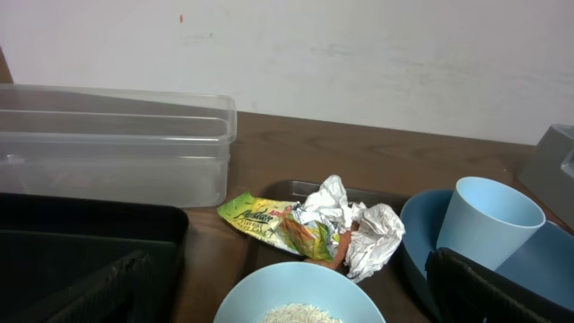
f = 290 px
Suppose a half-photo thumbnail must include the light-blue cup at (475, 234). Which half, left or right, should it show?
Right.

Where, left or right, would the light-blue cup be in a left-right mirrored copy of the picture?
Left.

